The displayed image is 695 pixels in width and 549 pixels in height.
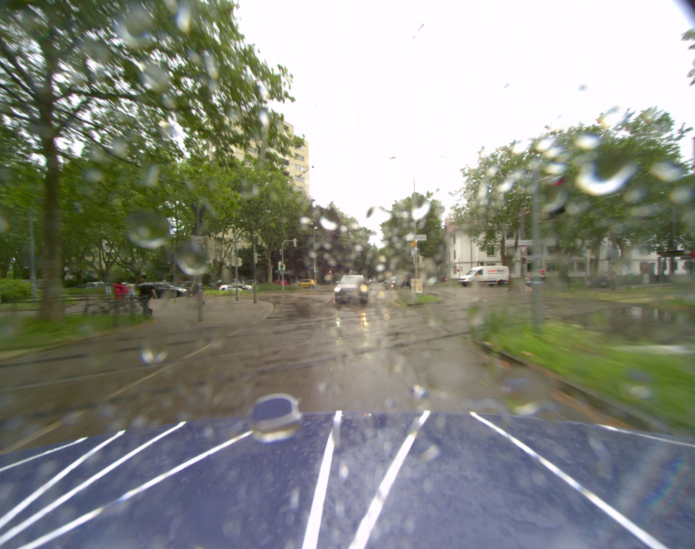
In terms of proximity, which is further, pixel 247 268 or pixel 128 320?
pixel 247 268

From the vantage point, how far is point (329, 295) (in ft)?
68.9

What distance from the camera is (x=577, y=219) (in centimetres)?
2666

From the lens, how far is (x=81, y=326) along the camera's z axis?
813cm

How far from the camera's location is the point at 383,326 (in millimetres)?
8071

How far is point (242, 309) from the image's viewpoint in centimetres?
1337

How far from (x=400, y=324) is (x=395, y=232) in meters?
49.9

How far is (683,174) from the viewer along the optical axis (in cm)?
2488

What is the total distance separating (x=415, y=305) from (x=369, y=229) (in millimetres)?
48371

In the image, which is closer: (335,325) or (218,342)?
(218,342)

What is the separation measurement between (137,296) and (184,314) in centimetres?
209

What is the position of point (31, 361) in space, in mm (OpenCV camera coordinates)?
(-6853, 1872, 5396)

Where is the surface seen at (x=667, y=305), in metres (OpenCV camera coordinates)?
(13.35, 1.30, 11.31)

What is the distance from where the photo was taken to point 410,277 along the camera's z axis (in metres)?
18.9

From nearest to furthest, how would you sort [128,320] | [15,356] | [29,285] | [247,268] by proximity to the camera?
[15,356], [128,320], [29,285], [247,268]

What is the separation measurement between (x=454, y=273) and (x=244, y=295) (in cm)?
4304

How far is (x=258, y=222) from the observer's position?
35.3m

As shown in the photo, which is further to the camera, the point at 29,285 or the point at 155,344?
the point at 29,285

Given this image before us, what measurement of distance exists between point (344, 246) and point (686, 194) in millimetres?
44587

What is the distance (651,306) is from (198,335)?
1831 centimetres

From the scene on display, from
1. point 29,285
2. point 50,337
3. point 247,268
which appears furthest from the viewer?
point 247,268

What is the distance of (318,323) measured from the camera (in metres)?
9.65

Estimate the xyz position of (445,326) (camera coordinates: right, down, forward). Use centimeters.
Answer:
(297, 157, 799)
